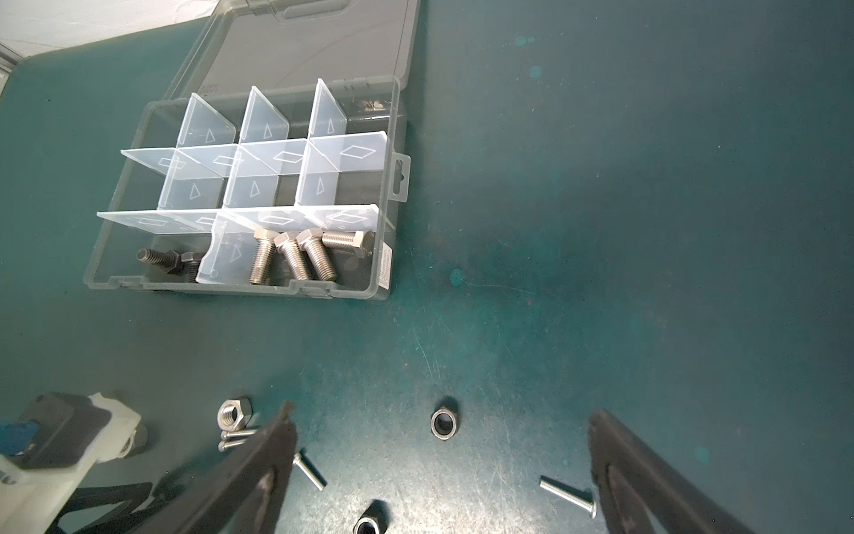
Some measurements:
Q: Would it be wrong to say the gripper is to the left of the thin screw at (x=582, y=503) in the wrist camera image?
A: no
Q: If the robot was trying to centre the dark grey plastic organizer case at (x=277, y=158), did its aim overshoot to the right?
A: yes
